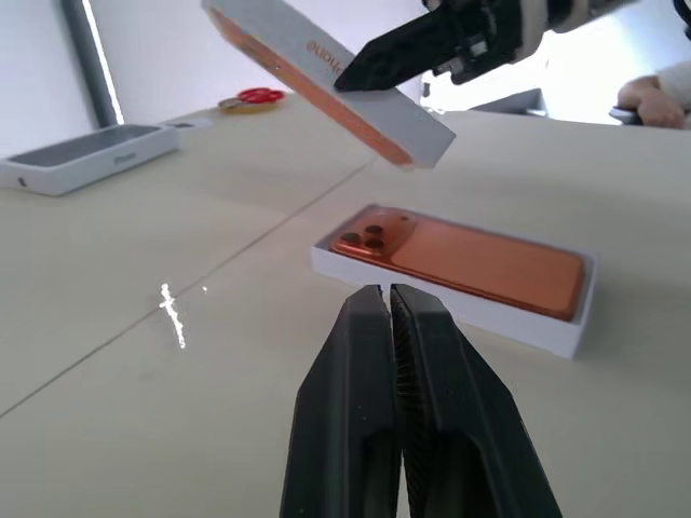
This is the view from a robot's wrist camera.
Prompt: Please tell me the depth of the point at (560, 311) as seen from the camera. Answer in m.
Response: 0.231

Prompt: Figure out the depth difference between the point at (327, 194) and the closer point at (338, 348)
Answer in m.
Response: 0.359

Prompt: What depth would a depth sensor at the camera report for the lid at pixel (323, 77) in m?
Response: 0.253

Prompt: How far is the lid at pixel (323, 77) away from the point at (327, 194) in m?
Response: 0.183

Prompt: From the camera, how far is the point at (117, 164) in m?
Response: 0.502

Prompt: When you look at this photo, can you tell me which of the two, the point at (384, 39) or the point at (107, 149), is positioned farther away from the camera that took it?
Response: point at (107, 149)

Prompt: From where this photo was taken, how far away is the point at (57, 411) in m?
Response: 0.210

